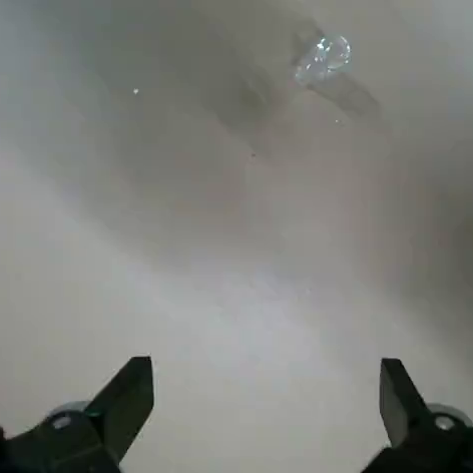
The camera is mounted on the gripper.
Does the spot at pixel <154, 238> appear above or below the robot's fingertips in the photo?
In the photo, the spot at pixel <154, 238> is above the robot's fingertips.
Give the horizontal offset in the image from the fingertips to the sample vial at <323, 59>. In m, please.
Something like 0.03 meters right.
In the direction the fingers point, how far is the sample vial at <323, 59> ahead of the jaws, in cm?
Approx. 21 centimeters.
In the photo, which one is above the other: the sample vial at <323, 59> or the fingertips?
In the photo, the sample vial at <323, 59> is above the fingertips.
